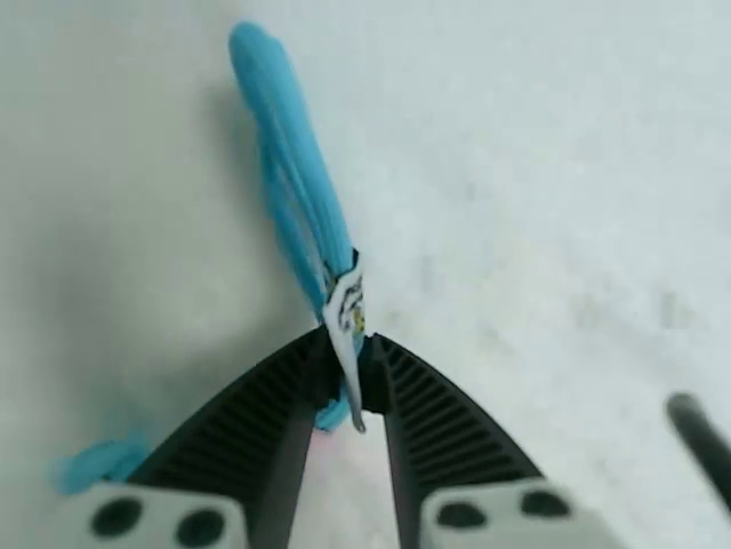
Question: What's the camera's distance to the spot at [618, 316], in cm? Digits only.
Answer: 15

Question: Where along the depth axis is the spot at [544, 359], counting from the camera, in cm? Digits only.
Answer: 16

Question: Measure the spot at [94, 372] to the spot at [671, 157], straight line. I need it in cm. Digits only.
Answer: 19

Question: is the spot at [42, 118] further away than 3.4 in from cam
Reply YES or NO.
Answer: YES.

